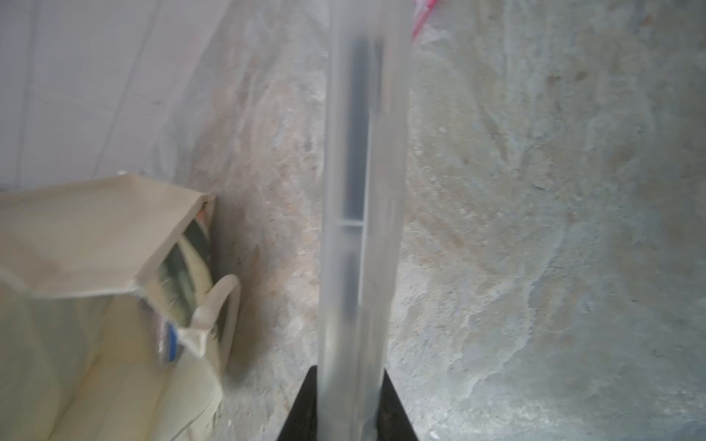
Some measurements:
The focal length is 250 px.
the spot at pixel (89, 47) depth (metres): 0.433
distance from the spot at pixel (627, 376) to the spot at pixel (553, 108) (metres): 0.149
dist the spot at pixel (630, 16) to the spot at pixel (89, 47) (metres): 0.698
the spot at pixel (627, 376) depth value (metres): 0.134
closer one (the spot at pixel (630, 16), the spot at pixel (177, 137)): spot at pixel (630, 16)
